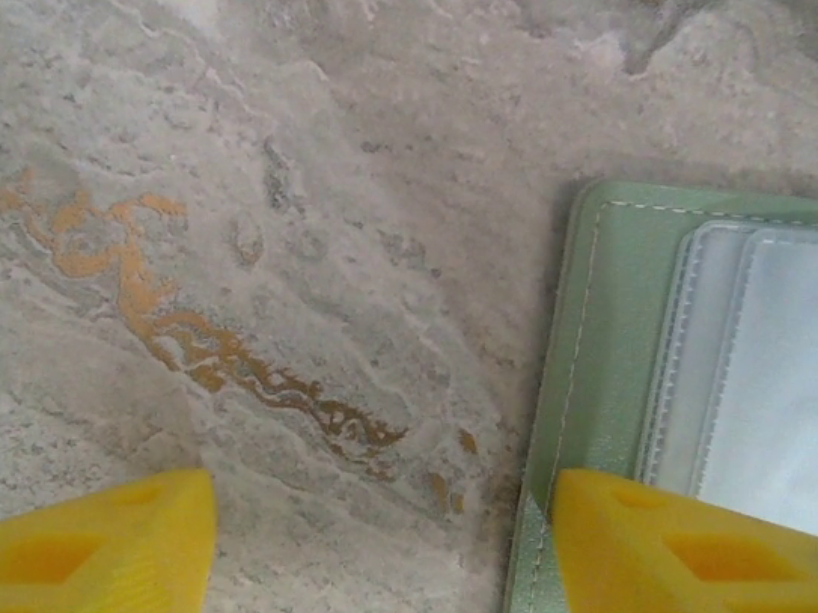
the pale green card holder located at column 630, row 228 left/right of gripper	right
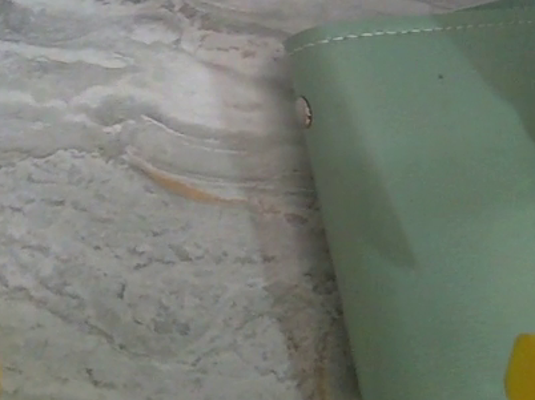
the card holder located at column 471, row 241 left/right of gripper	right
